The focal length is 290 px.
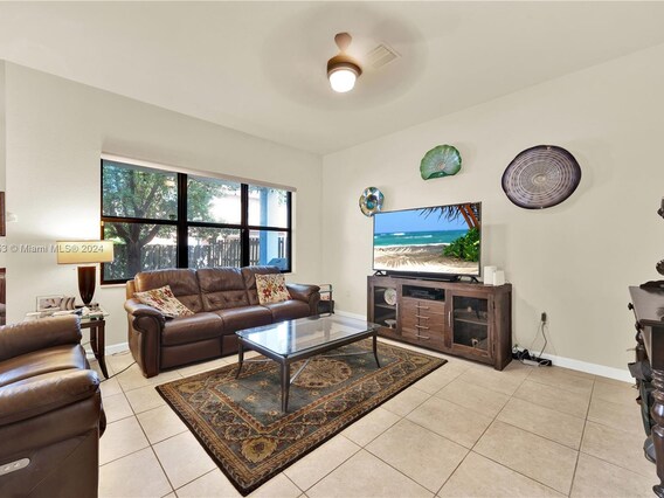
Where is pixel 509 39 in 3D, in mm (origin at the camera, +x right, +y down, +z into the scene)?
(1363, -1619, 2279)

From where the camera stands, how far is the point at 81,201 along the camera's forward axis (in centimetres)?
293

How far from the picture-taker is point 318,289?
3.82 metres

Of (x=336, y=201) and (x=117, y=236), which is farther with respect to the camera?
(x=336, y=201)

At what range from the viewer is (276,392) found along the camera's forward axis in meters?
2.25

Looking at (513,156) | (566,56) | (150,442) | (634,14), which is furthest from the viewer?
(513,156)

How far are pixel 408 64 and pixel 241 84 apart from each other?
1591 mm

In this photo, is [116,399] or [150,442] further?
[116,399]

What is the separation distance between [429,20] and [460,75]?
2.72 ft

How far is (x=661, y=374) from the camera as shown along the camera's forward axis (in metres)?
1.17

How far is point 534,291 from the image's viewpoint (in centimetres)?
294

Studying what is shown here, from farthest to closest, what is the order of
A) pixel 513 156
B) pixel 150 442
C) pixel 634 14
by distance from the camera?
pixel 513 156, pixel 634 14, pixel 150 442

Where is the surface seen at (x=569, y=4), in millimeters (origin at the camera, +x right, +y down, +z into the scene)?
(1571, -1620, 1961)

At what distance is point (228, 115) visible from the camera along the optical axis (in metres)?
3.53

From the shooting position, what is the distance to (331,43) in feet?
7.45

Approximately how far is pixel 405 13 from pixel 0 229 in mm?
4470

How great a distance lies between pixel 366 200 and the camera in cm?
438

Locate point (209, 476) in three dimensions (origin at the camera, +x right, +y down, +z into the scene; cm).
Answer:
(-62, 114, 146)

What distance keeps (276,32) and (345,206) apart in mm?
2828

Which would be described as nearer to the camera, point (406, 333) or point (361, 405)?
point (361, 405)

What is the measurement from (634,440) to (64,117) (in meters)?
5.13

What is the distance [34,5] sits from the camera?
75.3 inches

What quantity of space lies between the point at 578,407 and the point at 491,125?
2705mm
